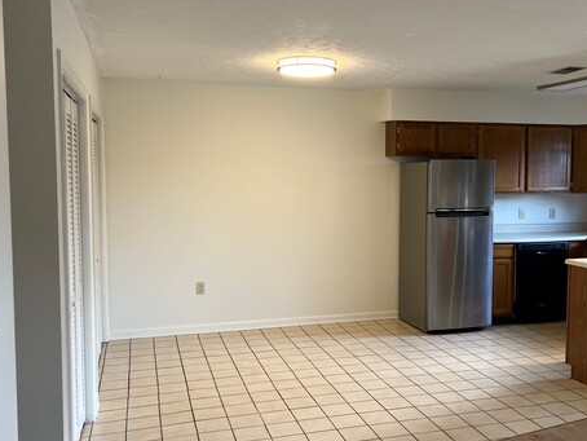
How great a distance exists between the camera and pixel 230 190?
560 cm

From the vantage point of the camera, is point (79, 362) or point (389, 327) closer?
point (79, 362)

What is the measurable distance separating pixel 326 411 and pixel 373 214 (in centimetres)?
262

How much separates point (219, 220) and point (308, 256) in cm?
90

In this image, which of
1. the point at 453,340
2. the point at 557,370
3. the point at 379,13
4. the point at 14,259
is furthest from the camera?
the point at 453,340

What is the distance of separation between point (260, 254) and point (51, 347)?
340 cm

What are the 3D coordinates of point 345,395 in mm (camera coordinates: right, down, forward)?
(339, 1124, 3974)

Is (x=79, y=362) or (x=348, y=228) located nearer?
(x=79, y=362)

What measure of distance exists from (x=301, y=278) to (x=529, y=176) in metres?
2.47

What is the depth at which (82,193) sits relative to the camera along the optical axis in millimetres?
3586

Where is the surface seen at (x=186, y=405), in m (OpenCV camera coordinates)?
(-0.65, 1.13, 3.85)

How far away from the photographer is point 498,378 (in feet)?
13.9

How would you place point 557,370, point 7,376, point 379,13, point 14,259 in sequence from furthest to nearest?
point 557,370 → point 379,13 → point 14,259 → point 7,376

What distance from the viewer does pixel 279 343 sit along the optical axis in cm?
525

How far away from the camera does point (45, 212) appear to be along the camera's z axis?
2.33 meters

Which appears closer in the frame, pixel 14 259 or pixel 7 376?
pixel 7 376

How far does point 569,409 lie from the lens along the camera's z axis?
3.65m

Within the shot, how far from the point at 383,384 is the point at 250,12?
254 centimetres

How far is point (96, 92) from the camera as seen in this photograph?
4578mm

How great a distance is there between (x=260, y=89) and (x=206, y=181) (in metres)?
0.96

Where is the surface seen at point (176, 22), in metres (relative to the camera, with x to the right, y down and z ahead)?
(-0.61, -1.04, 3.31)

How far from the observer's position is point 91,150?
13.4 feet

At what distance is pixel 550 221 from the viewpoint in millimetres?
6470
